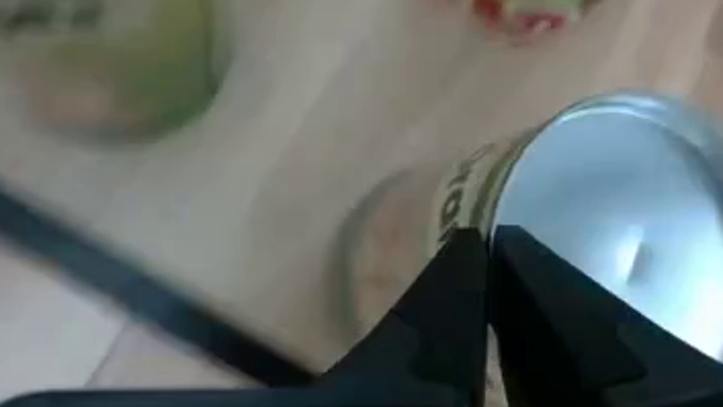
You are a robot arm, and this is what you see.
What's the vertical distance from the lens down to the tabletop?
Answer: 324 mm
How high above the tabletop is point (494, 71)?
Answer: 0 mm
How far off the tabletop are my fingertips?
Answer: 220 mm
